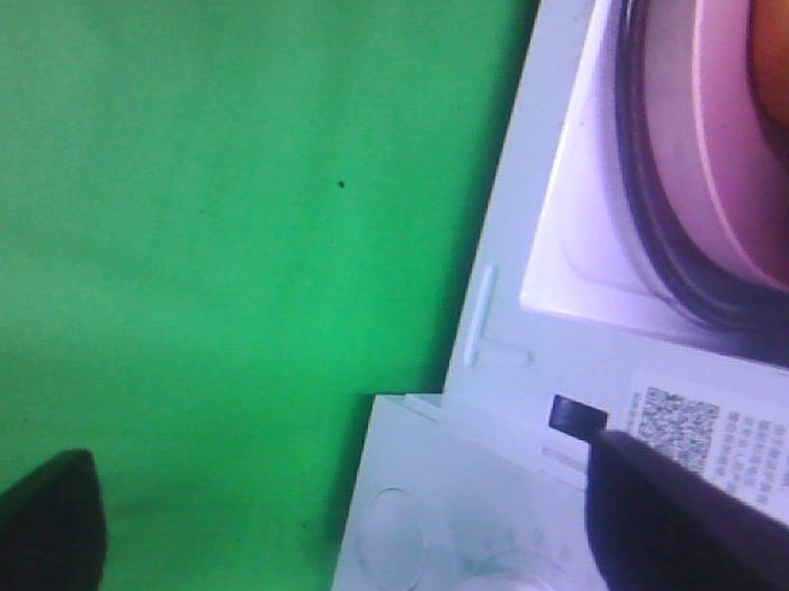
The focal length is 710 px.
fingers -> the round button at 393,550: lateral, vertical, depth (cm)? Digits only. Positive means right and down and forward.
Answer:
2.0, 8.2, 8.3
